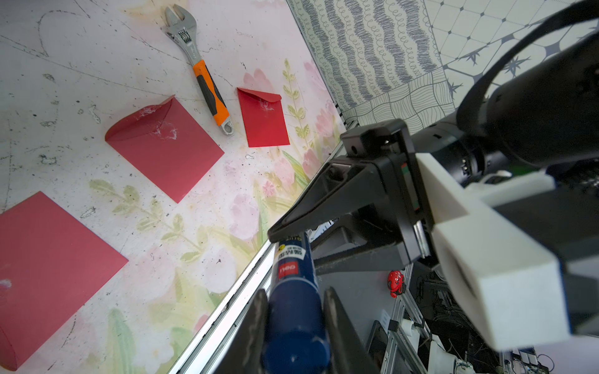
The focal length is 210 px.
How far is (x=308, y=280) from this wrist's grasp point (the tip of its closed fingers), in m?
0.010

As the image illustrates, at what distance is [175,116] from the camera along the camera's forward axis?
318 millimetres

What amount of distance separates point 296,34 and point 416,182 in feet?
1.848

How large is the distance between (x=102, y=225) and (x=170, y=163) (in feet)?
0.340

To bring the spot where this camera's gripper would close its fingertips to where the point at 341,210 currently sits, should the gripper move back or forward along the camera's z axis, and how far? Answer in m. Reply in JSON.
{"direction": "forward", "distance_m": 0.035}

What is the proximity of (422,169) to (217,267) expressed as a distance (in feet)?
1.032

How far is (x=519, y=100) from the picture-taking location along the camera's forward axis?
0.125 m

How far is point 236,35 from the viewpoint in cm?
41.8

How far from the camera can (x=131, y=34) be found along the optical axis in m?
0.293

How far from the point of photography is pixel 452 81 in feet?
1.726

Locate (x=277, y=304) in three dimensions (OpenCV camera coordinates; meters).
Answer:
(-0.007, 0.045, 0.082)

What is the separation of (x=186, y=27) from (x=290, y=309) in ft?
1.362

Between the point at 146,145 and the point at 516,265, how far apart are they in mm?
356

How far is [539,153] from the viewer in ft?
0.401

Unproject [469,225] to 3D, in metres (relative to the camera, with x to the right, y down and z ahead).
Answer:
(0.062, 0.015, 0.075)

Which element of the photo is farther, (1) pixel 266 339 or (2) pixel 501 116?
(2) pixel 501 116

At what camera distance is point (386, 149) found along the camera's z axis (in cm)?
13.6

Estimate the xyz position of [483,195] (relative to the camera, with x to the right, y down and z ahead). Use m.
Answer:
(0.075, 0.005, 0.084)

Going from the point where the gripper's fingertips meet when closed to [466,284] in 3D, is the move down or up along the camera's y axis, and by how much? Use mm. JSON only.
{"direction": "up", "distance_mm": 18}

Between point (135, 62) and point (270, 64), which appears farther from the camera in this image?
point (270, 64)

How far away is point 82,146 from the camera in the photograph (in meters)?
0.244

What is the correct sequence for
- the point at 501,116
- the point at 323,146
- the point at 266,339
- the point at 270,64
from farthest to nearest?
the point at 323,146, the point at 270,64, the point at 501,116, the point at 266,339

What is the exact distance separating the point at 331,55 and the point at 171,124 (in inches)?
20.87

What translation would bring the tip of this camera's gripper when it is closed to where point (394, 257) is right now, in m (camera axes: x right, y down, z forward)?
(0.066, -0.004, 0.043)

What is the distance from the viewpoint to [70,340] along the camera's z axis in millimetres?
217

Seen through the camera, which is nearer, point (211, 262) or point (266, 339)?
point (266, 339)

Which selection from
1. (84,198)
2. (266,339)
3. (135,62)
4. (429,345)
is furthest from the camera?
(429,345)
